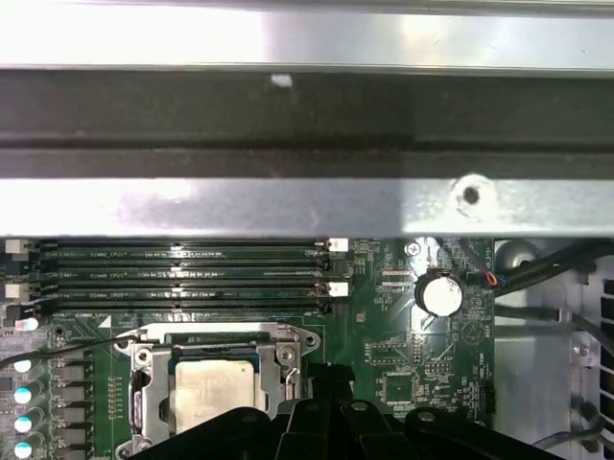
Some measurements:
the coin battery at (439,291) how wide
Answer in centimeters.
That'd be about 2.4 centimeters.
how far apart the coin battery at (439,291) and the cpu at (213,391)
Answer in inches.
Approximately 4.8 inches.
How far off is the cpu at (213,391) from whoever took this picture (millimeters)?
Its depth is about 185 millimeters.
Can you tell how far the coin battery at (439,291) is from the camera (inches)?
Approximately 7.5 inches.
